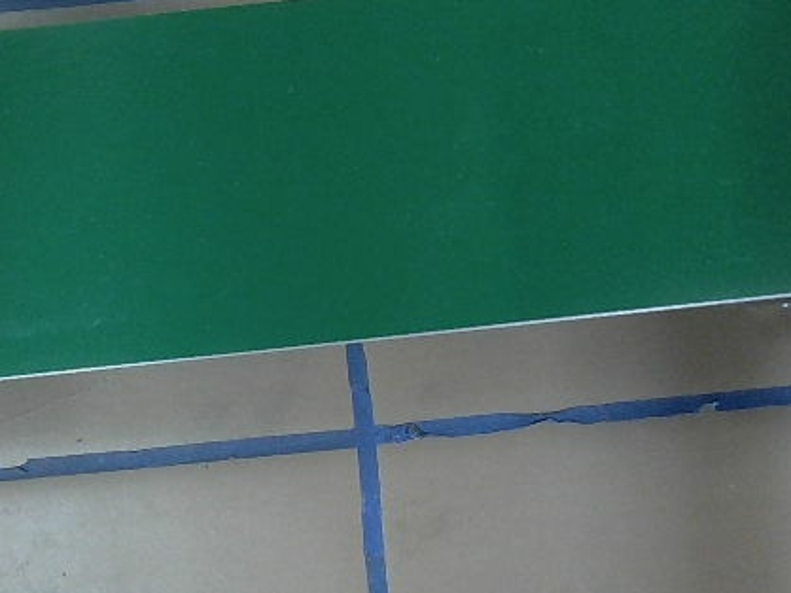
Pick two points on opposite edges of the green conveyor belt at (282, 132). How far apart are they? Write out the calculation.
Physical span ≈ 14.8 cm
Endpoints: (269, 4), (305, 343)
Span in the image = √((305 − 269)² + (343 − 4)²) = 341 px
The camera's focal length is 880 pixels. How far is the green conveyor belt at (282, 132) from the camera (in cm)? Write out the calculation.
Depth = focal length × physical span ÷ span in the image = 880 × 14.8 ÷ 341 = 38.2 cm
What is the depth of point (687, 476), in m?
0.456
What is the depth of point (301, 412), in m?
0.454
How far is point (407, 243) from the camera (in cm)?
38.1
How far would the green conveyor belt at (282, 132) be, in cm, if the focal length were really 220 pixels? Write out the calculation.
Depth = focal length × physical span ÷ span in the image = 220 × 14.8 ÷ 341 = 9.5 cm
